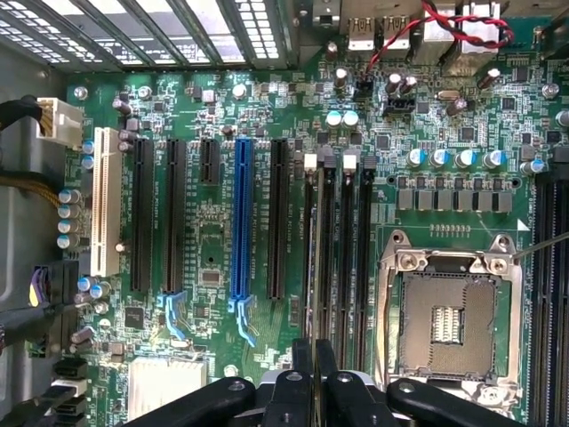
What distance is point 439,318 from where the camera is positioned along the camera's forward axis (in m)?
0.19

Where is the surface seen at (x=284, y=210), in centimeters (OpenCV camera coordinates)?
(0.0, -0.4, 20.0)

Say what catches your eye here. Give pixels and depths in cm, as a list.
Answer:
- ram (318, 267): 19.8 cm
- CPU socket (448, 320): 19.3 cm

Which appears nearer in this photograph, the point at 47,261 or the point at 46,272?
the point at 46,272

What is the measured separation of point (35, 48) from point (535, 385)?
1.062ft

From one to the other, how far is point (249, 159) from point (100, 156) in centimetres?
8.6

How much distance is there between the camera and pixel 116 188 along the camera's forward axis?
0.21 m

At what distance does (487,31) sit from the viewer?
163 mm

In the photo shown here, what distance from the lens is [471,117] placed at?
193 millimetres

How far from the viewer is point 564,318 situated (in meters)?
0.18

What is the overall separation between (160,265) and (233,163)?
7.6 cm

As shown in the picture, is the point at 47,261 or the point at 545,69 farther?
the point at 47,261

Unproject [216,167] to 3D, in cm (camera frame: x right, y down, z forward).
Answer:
(-3.9, -2.9, 20.4)

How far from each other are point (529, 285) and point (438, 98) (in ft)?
0.38

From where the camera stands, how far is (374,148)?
0.20 m

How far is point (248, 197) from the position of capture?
0.20 metres

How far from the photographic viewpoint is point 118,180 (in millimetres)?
209
